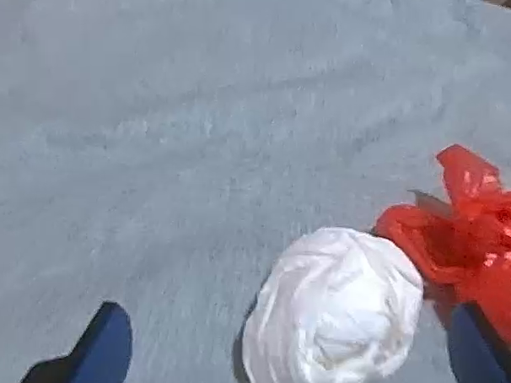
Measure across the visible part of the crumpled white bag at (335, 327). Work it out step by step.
Actual span: about 5.2 cm
Opposite edges: (258, 292), (404, 359)
Apparent span = sqrt((404 - 258)^2 + (359 - 292)^2) = 161 px
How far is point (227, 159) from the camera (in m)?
0.246
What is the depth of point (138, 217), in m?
0.218
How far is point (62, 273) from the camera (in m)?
0.195
